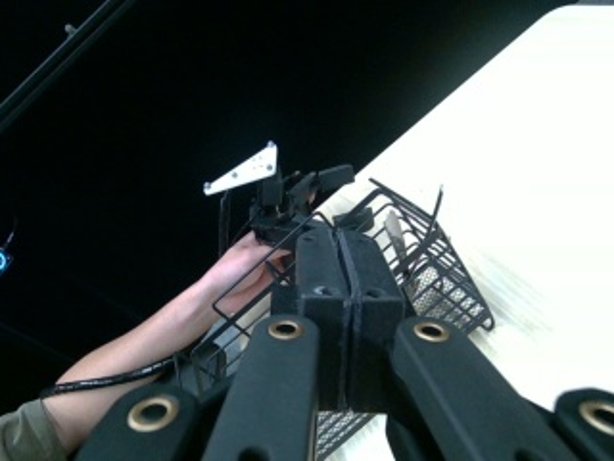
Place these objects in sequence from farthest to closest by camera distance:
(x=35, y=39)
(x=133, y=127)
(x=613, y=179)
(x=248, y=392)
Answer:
1. (x=133, y=127)
2. (x=35, y=39)
3. (x=613, y=179)
4. (x=248, y=392)

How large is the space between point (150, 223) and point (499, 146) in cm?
99.9

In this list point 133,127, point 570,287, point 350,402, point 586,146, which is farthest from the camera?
point 133,127

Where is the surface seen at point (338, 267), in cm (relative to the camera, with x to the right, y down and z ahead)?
(0.7, 0.8, 9.3)

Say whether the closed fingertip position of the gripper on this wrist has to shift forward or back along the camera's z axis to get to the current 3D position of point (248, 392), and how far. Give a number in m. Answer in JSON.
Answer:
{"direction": "back", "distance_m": 0.056}

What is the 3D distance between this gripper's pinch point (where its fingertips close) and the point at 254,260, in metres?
0.336

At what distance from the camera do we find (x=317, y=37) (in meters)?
1.062

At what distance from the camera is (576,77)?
1.522 feet

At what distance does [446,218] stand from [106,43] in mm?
852

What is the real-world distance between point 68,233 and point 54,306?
23.3cm

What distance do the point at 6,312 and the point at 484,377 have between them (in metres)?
1.337

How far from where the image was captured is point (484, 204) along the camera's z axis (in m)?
0.427

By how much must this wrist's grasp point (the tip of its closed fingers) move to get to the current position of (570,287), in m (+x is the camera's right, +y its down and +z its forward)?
(0.198, 0.037, 0.214)

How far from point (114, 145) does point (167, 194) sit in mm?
198

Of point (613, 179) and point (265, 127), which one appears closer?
point (613, 179)

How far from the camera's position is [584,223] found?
1.156 feet

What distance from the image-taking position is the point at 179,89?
3.345ft

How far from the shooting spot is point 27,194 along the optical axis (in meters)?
1.043

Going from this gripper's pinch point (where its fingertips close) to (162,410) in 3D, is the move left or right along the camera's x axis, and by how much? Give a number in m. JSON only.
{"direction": "left", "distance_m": 0.024}

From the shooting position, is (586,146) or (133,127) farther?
(133,127)

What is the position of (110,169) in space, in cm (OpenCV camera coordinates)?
(-51.8, -15.9, 107.6)

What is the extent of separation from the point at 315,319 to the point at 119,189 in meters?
1.162

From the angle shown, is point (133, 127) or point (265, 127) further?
point (265, 127)

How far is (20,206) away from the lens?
1.054 metres

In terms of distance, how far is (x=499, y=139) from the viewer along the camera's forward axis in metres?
0.473

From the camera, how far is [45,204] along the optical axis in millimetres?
1073

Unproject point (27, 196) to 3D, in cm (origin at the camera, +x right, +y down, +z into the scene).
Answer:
(-72.3, -8.7, 104.7)
